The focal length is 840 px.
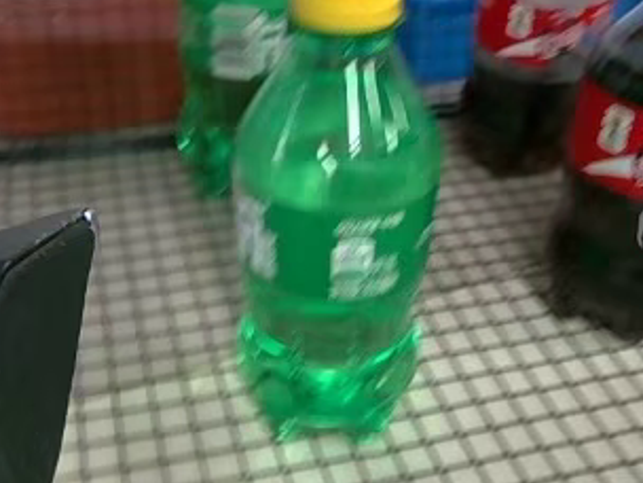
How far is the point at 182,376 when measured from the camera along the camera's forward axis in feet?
1.02

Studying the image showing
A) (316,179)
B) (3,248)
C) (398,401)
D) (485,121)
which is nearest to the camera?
(3,248)

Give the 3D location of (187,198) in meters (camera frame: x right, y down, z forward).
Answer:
(-0.066, -0.021, 0.404)

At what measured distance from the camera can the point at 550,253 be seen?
1.099 feet

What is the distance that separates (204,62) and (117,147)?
0.335 ft

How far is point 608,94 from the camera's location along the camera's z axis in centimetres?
28.8

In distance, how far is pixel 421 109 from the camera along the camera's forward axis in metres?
0.24

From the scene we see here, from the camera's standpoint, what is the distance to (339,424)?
0.28 metres

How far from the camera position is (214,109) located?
36.4 cm

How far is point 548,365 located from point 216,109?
0.17 meters

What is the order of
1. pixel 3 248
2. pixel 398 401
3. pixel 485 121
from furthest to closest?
pixel 485 121
pixel 398 401
pixel 3 248

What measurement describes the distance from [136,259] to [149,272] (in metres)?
0.01

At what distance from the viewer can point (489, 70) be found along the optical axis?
396mm

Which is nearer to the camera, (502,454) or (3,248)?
(3,248)

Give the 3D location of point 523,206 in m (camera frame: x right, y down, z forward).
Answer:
(0.097, -0.017, 0.401)

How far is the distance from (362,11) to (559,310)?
7.40 inches

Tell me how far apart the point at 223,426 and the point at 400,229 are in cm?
10.6

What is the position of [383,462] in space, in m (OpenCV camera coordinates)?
(0.021, 0.074, 0.285)

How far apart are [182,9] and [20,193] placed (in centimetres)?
12.8

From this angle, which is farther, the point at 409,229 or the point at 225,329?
the point at 225,329

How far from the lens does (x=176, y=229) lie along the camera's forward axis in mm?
384

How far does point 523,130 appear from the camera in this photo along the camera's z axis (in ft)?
1.33

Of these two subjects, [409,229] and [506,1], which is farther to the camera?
[506,1]
